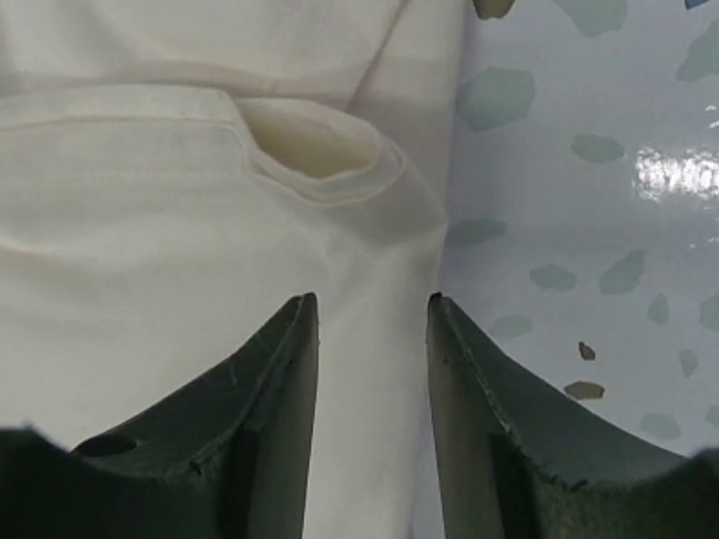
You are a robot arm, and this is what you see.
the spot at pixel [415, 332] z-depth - 19.4 centimetres
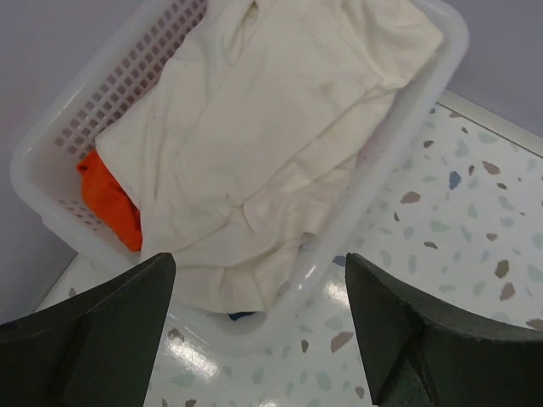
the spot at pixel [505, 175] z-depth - 35.8 centimetres
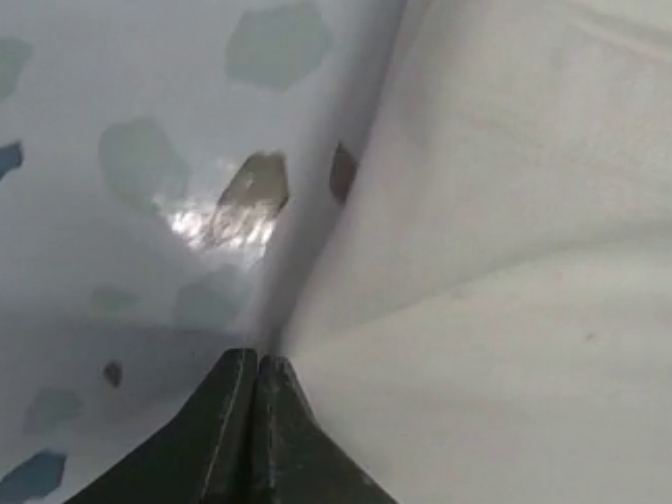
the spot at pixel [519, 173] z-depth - 16.7 centimetres
